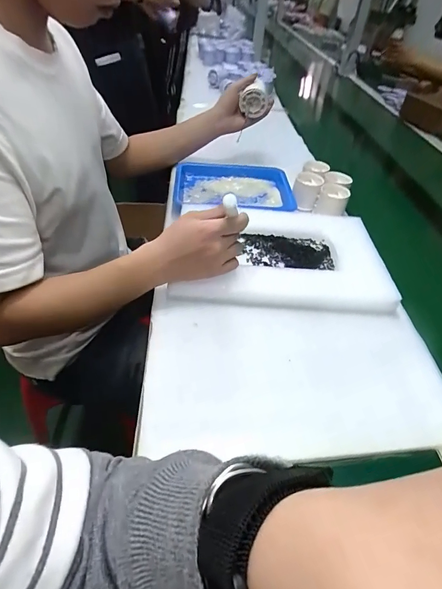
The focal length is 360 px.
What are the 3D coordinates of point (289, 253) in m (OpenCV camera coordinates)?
(0.103, -0.063, 0.545)

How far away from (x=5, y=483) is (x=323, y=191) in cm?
58.7

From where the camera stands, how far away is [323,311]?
475mm

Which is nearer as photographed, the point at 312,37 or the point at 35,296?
the point at 35,296

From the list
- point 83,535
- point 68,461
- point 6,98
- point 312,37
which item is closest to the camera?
point 83,535

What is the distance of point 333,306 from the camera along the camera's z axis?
47.3cm

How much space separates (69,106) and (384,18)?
1496 millimetres

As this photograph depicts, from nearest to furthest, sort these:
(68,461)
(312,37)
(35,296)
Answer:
(68,461)
(35,296)
(312,37)

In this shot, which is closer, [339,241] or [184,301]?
[184,301]

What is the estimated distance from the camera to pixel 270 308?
476mm

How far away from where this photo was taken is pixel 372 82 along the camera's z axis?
5.556 ft

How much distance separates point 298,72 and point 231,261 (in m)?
2.548

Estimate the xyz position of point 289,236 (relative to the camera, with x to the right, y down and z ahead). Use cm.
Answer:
(11.0, -9.3, 57.8)

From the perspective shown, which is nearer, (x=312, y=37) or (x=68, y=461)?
(x=68, y=461)

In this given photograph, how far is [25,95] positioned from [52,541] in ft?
1.712

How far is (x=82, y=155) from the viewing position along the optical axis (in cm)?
61.9

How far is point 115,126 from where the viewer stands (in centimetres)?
68.9

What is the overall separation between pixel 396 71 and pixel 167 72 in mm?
1102

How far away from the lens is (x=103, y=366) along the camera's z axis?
634 millimetres

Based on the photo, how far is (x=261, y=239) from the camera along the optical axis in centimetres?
56.4

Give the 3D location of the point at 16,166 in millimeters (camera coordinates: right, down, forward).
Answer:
(-233, -146, 410)

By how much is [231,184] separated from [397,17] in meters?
1.347

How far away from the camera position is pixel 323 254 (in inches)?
21.64
